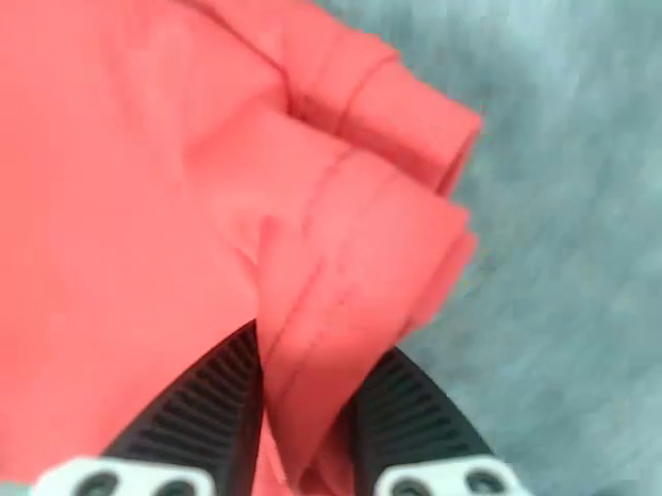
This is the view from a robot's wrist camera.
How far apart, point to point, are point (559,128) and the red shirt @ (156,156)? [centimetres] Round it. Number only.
12
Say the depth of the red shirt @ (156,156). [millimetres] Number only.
135
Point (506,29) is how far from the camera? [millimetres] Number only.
131
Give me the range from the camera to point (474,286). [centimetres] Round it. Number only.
16
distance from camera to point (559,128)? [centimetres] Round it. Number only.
14
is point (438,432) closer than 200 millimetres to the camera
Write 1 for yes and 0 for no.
1
